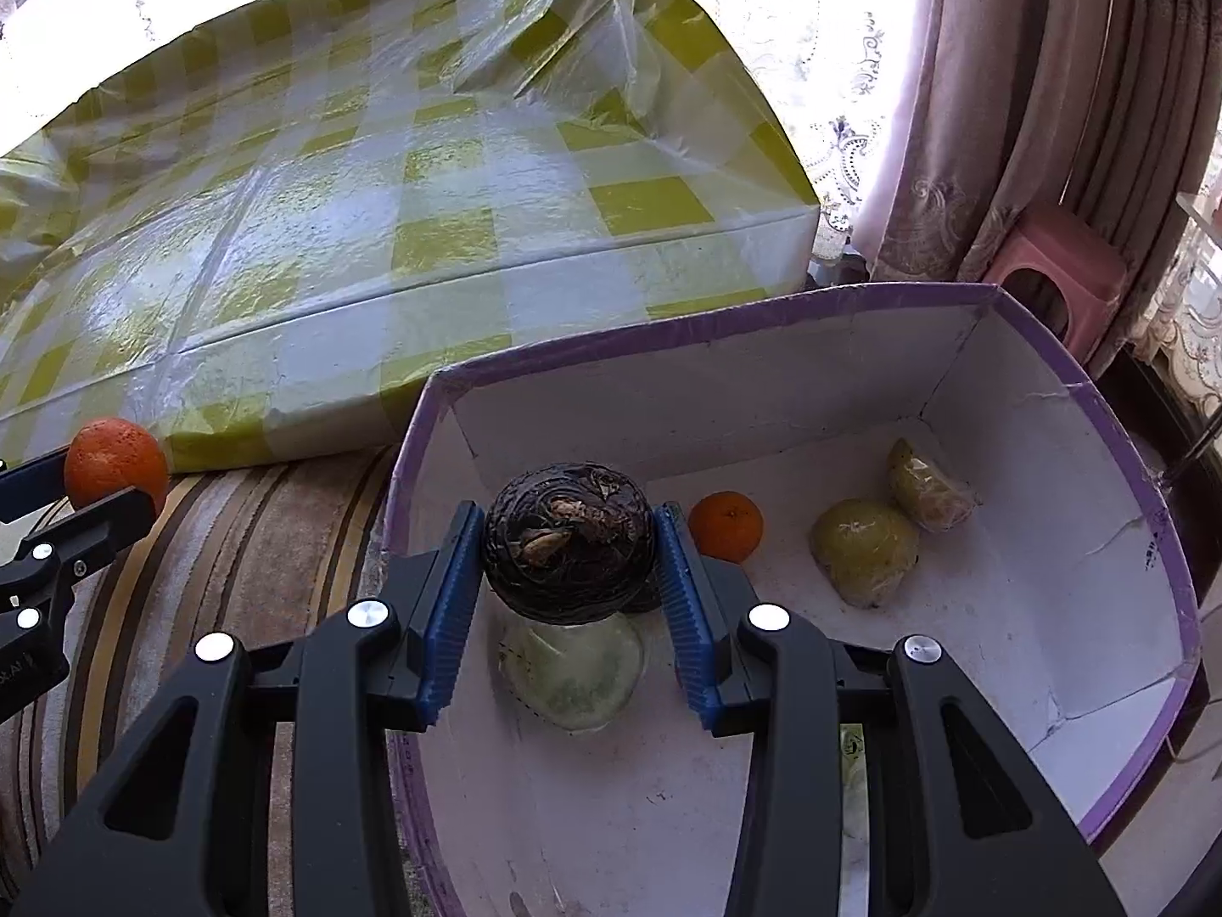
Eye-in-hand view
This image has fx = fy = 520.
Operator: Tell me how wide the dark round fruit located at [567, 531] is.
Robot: Approximately 37 mm
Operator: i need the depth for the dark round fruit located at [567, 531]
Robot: Approximately 106 mm
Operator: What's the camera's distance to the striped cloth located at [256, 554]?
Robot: Approximately 162 mm
